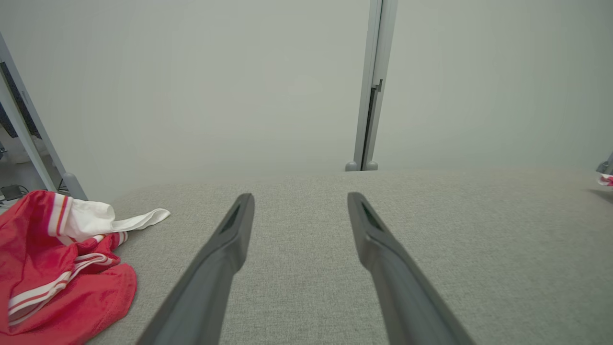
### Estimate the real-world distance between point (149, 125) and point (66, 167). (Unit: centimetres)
~35.1 cm.

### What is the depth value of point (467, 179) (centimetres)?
~44.2 cm.

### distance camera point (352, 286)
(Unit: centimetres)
~23.9 cm.

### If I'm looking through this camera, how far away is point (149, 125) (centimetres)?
~71.1 cm.

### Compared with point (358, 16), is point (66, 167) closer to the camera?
No.

